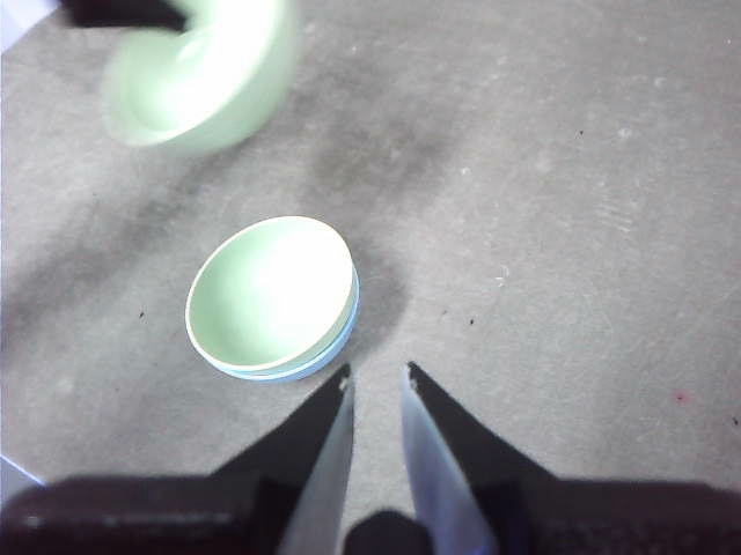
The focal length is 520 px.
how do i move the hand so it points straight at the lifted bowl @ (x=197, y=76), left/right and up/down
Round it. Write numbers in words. fifteen centimetres left, then seven centimetres up
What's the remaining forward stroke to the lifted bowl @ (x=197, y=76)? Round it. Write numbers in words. thirty-four centimetres
